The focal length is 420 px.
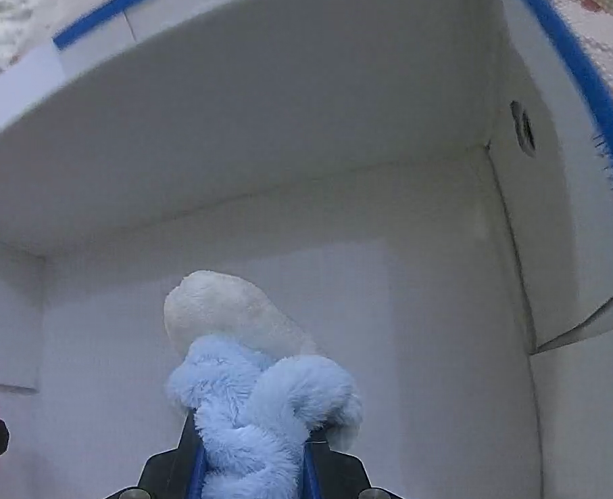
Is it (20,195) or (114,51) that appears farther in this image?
(20,195)

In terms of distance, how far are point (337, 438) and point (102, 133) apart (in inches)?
6.50

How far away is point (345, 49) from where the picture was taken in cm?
14.9

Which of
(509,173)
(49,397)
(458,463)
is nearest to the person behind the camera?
(458,463)

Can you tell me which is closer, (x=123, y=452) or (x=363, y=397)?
(x=363, y=397)

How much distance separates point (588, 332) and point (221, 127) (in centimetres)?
17.0

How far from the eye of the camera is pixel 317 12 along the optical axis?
0.434 ft

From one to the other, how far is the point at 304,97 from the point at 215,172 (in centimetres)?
7.0

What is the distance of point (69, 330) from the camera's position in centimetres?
25.8

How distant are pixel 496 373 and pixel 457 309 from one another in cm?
3.5

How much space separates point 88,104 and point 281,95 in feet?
0.27

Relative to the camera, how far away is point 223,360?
118 mm

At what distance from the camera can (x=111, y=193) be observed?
0.22 meters

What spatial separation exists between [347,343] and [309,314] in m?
0.03

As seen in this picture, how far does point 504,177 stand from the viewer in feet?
0.62

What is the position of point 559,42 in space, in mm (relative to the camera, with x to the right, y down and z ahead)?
(69, -58, 87)

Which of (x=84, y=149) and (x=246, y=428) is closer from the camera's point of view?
(x=246, y=428)

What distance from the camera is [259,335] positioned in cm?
13.2

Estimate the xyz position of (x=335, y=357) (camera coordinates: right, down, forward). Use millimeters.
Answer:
(14, 51, 195)

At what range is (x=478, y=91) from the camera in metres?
0.17

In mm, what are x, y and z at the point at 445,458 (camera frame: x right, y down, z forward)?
(65, 90, 163)

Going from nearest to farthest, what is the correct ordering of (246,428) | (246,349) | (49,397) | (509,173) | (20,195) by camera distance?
(246,428) → (246,349) → (509,173) → (20,195) → (49,397)

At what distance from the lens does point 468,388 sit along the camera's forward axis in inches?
6.75
